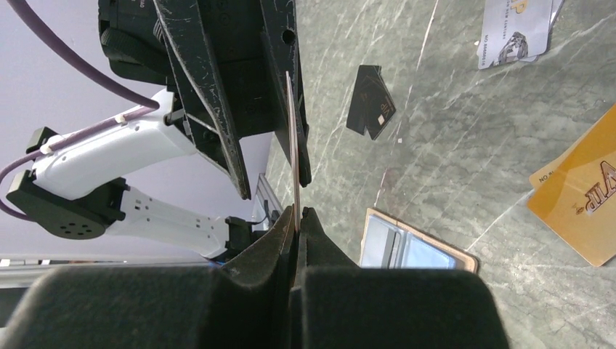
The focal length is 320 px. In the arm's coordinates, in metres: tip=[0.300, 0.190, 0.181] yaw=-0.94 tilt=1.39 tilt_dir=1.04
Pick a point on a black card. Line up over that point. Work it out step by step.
Black card: at (373, 108)
Going straight down, the gripper lands at: (533, 225)
Error right in the picture ≈ -0.173 m
Error up in the picture ≈ 0.163 m
Picture right, in the arm's axes = (cos(yaw), sin(yaw)) = (cos(-0.94), sin(-0.94)) = (0.590, -0.808)
Picture up, in the arm's axes = (-sin(yaw), cos(yaw)) = (0.808, 0.590)
Move = error right × picture right + error up × picture up = -0.173 × (0.590, -0.808) + 0.163 × (0.808, 0.590) = (0.030, 0.236) m
Target = tip + move = (0.300, 0.190) + (0.030, 0.236) = (0.330, 0.426) m
Distance to move = √(0.030² + 0.236²) = 0.238 m
Already lined up (within 0.02 m)? 0.238 ≥ 0.02, so no
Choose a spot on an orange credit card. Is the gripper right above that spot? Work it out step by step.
Orange credit card: at (572, 203)
Going straight down, the gripper lands at: (533, 225)
Error right in the picture ≈ 0.027 m
Error up in the picture ≈ 0.011 m
Picture right, in the arm's axes = (cos(yaw), sin(yaw)) = (cos(-0.94), sin(-0.94)) = (0.590, -0.808)
Picture up, in the arm's axes = (-sin(yaw), cos(yaw)) = (0.808, 0.590)
Move = error right × picture right + error up × picture up = 0.027 × (0.590, -0.808) + 0.011 × (0.808, 0.590) = (0.025, -0.015) m
Target = tip + move = (0.300, 0.190) + (0.025, -0.015) = (0.325, 0.175) m
Distance to move = √(0.025² + (-0.015)²) = 0.029 m
Lined up (within 0.02 m)? 0.029 ≥ 0.02, so no
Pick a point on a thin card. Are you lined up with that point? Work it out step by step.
Thin card: at (516, 18)
Going straight down, the gripper lands at: (533, 225)
Error right in the picture ≈ 0.017 m (as if seen from straight overhead; perspective puts the point's pixel left of the landing spot)
Error up in the picture ≈ 0.154 m
Picture right, in the arm's axes = (cos(yaw), sin(yaw)) = (cos(-0.94), sin(-0.94)) = (0.590, -0.808)
Picture up, in the arm's axes = (-sin(yaw), cos(yaw)) = (0.808, 0.590)
Move = error right × picture right + error up × picture up = 0.017 × (0.590, -0.808) + 0.154 × (0.808, 0.590) = (0.134, 0.077) m
Target = tip + move = (0.300, 0.190) + (0.134, 0.077) = (0.434, 0.267) m
Distance to move = √(0.134² + 0.077²) = 0.155 m
Lined up (within 0.02 m)? 0.155 ≥ 0.02, so no
